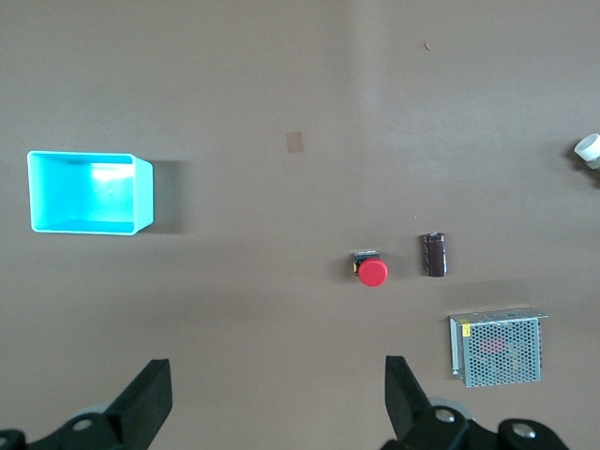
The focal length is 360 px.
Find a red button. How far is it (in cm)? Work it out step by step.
Location: (371, 269)
Edge pixels: (358, 272), (387, 272)
Size in the image = 387 − 358 = 29 px
True size ≈ 3.8 cm
Depth = focal length × true size / size in the image = 360 × 3.8 / 29 = 47.2 cm
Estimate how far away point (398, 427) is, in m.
0.128
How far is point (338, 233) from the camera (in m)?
0.553
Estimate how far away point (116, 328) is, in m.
0.581
